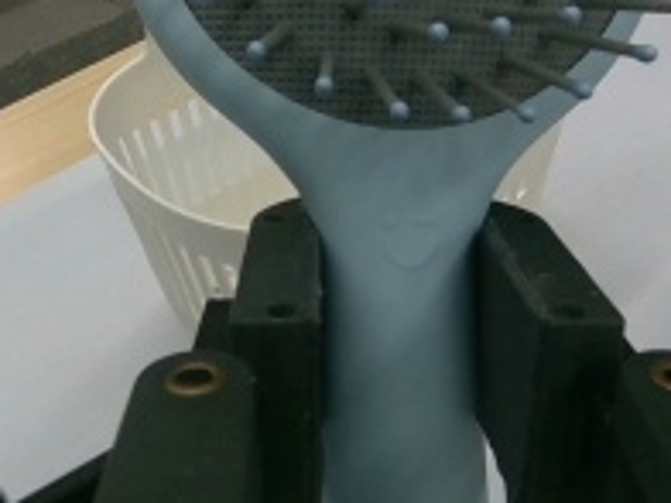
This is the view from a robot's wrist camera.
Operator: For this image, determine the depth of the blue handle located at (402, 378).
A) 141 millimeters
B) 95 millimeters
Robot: B
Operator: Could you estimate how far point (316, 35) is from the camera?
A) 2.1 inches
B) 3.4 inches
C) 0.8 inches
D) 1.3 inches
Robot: B
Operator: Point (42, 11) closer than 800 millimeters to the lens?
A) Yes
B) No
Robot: B
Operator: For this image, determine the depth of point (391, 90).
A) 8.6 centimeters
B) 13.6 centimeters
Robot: A
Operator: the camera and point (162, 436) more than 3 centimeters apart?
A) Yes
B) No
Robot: A
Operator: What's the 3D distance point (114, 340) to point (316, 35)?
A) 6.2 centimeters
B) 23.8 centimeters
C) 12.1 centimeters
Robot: B
